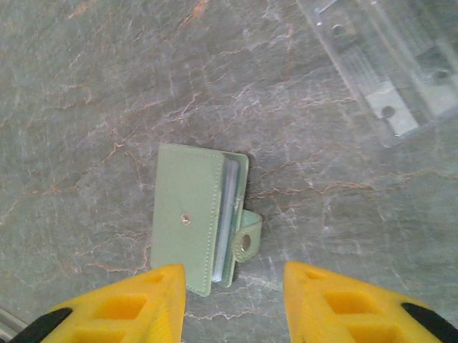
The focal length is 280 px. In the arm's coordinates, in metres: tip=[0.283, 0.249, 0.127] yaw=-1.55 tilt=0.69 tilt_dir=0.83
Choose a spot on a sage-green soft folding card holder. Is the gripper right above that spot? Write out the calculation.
Sage-green soft folding card holder: at (189, 173)
Where the gripper would land: (316, 221)
Offset right in the image ≈ -0.082 m
Offset up in the image ≈ 0.033 m
Image right, in the arm's axes = (cos(yaw), sin(yaw)) = (cos(-1.55), sin(-1.55)) = (0.021, -1.000)
Image up, in the arm's axes = (-sin(yaw), cos(yaw)) = (1.000, 0.021)
Move = offset right * image right + offset up * image up = -0.082 * (0.021, -1.000) + 0.033 * (1.000, 0.021) = (0.031, 0.083) m
Goal = tip + move = (0.283, 0.249) + (0.031, 0.083) = (0.314, 0.332) m
Length of the move = sqrt(0.031^2 + 0.083^2) = 0.089 m
Lined up (within 0.02 m)? 0.089 >= 0.02, so no
